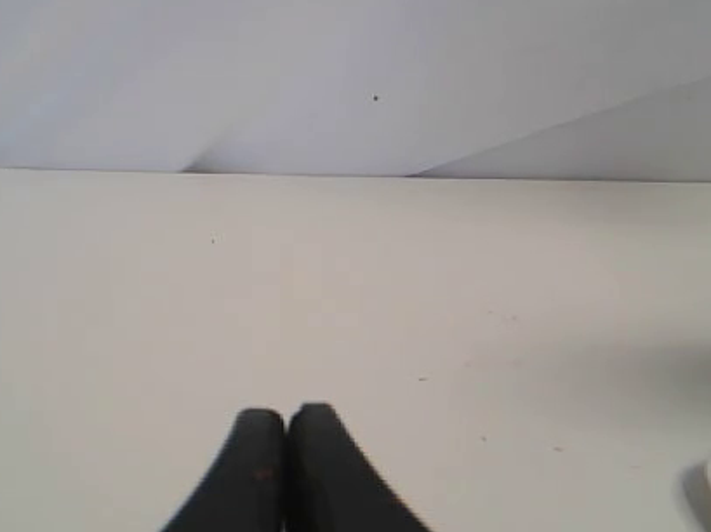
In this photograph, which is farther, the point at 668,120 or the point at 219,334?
the point at 668,120

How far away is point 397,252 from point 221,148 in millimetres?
182

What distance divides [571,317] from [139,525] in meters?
0.278

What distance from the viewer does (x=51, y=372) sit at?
0.414 meters

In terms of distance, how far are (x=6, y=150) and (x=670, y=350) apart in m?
0.477

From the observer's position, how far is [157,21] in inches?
23.29

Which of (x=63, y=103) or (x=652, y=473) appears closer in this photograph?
(x=652, y=473)

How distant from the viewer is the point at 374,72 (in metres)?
0.635

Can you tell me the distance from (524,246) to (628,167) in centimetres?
17.6

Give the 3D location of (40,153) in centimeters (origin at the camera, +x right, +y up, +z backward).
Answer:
(-24.0, 8.6, -63.6)

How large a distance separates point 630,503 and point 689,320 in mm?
181

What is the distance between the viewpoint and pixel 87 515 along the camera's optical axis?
0.335m

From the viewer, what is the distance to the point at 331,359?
443 mm

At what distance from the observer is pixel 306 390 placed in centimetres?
41.8

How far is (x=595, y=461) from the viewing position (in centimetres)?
38.7

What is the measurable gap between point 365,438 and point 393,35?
339mm

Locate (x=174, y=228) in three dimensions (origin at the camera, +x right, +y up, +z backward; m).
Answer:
(-0.121, 0.025, -0.564)

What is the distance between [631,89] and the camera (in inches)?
26.49

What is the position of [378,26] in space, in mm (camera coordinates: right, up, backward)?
(16, 170, -616)

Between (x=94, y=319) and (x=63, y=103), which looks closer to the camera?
(x=94, y=319)

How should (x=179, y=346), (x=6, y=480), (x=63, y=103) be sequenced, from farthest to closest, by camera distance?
1. (x=63, y=103)
2. (x=179, y=346)
3. (x=6, y=480)

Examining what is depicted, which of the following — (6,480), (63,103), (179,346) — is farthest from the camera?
(63,103)

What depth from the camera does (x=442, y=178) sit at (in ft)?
2.244
